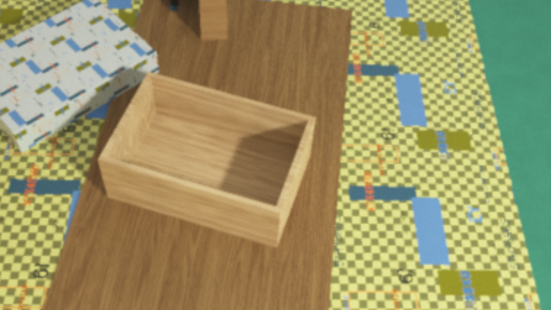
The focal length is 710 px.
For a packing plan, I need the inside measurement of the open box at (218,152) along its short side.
12.2cm.
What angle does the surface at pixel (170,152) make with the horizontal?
0°.
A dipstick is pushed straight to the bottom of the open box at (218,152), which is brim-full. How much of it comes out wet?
6.7cm.
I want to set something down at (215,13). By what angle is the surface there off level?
90°.
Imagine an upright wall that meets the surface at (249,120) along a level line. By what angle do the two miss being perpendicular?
90°.
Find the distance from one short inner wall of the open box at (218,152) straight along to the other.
19.2cm.
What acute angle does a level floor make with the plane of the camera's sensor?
36°.
